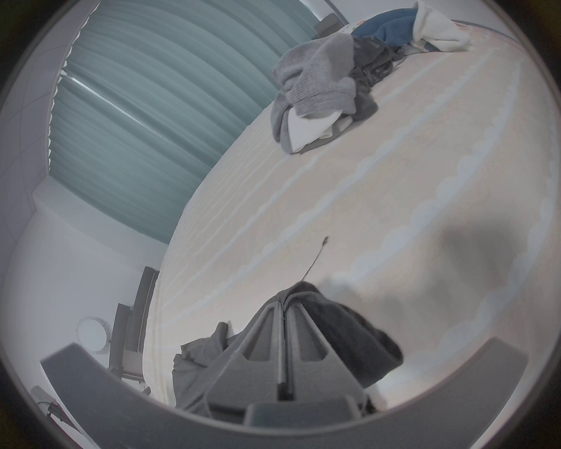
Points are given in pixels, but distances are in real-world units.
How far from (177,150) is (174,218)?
0.98 metres

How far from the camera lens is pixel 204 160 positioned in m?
1.36

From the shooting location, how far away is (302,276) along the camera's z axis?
0.437ft

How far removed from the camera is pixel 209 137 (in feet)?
3.97

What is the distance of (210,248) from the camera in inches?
12.68

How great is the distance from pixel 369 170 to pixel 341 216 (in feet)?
0.18

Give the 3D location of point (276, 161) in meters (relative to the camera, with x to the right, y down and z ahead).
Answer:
(-0.007, -0.124, 0.285)

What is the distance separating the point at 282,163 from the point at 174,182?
1725 mm

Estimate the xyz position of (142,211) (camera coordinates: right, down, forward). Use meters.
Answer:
(-1.851, -0.182, 1.603)

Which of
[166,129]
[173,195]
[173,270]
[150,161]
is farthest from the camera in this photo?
[173,195]

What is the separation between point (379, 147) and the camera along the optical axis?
0.432ft

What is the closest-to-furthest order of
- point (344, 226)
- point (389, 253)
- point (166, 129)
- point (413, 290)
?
point (413, 290) < point (389, 253) < point (344, 226) < point (166, 129)

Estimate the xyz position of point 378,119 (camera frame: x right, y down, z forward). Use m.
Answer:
(0.124, -0.133, 0.147)

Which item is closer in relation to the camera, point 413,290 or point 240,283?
point 413,290

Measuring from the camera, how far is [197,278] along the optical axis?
0.31 m

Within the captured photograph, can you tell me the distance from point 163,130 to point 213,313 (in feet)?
5.37

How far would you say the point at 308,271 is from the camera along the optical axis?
0.13 metres

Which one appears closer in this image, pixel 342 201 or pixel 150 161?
pixel 342 201

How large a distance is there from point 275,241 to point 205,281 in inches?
7.47

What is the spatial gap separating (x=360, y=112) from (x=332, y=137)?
2.05 inches

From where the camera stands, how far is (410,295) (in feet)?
0.23

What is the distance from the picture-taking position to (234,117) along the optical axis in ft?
3.71

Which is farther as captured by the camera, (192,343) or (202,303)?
(202,303)
